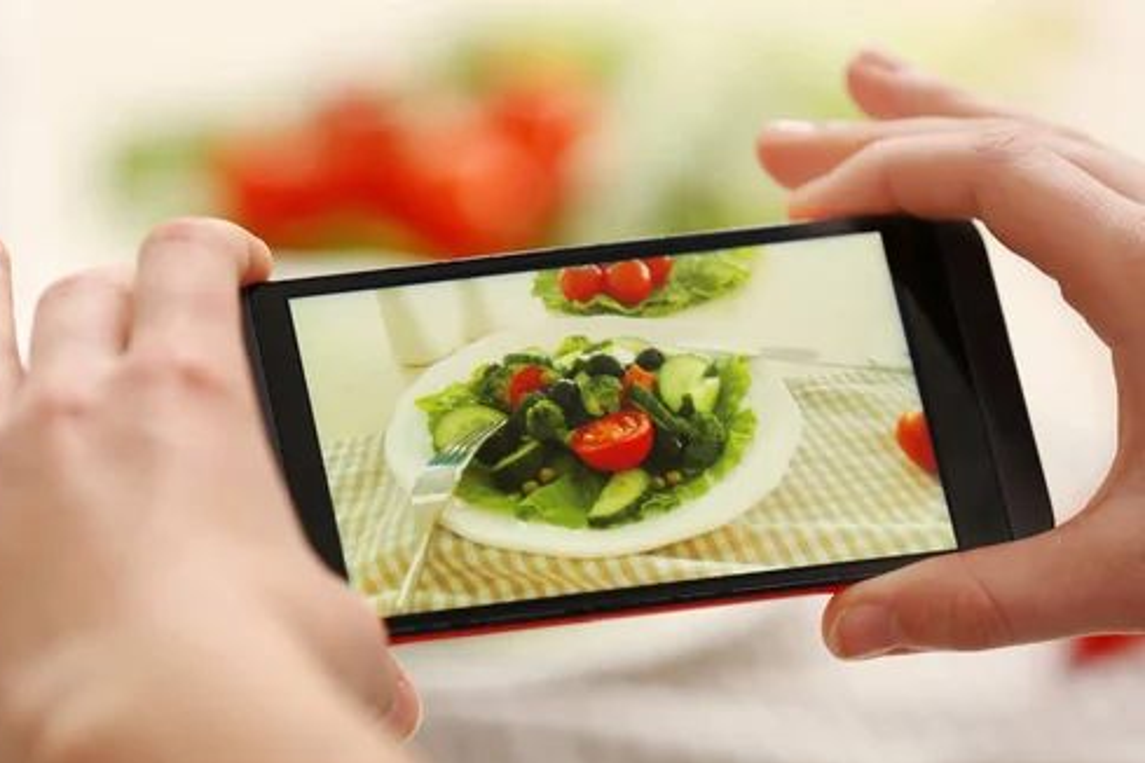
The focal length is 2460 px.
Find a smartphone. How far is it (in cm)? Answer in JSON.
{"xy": [645, 422], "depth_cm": 44.9}
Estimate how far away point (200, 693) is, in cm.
33.0
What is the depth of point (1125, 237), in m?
0.449
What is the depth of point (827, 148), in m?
0.540
